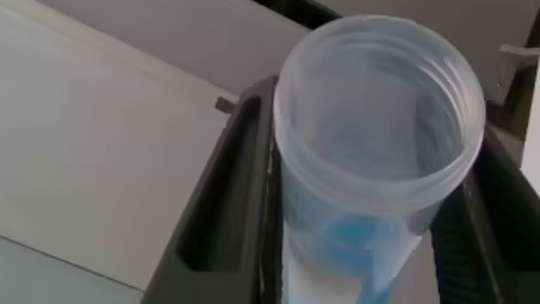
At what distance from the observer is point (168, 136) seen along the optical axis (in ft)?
3.008

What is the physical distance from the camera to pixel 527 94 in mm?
1619

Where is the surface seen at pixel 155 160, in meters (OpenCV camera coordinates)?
(-0.191, 0.013, 0.939)

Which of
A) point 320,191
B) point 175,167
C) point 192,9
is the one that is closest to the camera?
point 320,191

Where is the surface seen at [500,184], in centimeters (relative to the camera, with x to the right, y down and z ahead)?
(3.9, 0.5, 9.2)

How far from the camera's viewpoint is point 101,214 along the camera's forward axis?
1.004 metres

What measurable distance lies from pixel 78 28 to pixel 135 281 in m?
0.491

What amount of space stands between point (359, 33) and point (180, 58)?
1.024 m

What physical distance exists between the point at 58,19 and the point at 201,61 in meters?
0.307

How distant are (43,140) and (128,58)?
8.12 inches

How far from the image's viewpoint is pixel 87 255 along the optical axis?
1.053 metres

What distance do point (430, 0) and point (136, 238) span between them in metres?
1.106

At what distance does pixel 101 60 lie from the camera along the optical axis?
0.864 m

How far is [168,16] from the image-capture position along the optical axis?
42.32 inches

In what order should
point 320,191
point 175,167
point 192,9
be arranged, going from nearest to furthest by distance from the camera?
point 320,191 → point 175,167 → point 192,9

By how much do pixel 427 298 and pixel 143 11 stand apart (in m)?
0.771

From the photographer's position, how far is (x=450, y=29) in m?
1.616

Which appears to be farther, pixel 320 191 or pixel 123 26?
pixel 123 26

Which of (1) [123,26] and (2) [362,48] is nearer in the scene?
(2) [362,48]

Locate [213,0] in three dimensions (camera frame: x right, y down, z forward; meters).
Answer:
(-0.111, -0.299, 1.074)

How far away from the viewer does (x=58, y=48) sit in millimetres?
850

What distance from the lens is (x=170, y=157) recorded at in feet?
3.070
